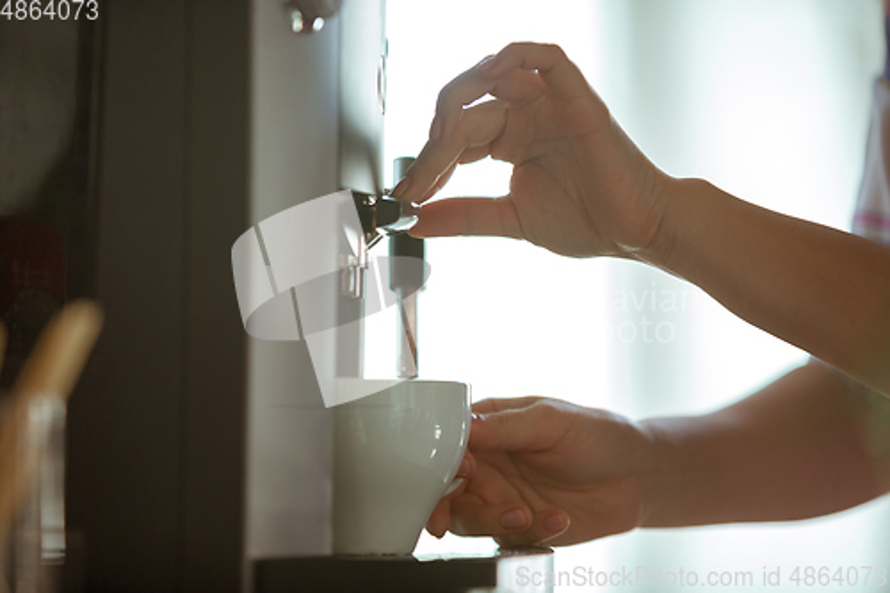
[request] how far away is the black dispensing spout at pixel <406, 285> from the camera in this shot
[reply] about 58.3 centimetres
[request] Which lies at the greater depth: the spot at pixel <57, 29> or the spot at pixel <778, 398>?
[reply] the spot at pixel <778, 398>
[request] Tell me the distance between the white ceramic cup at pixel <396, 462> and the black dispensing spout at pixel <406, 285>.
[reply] about 12.1 centimetres
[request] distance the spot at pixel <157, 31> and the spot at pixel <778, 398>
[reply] about 49.5 centimetres
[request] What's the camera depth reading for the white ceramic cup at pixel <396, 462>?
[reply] about 49.7 centimetres
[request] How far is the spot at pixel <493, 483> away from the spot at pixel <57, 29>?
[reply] about 39.1 centimetres
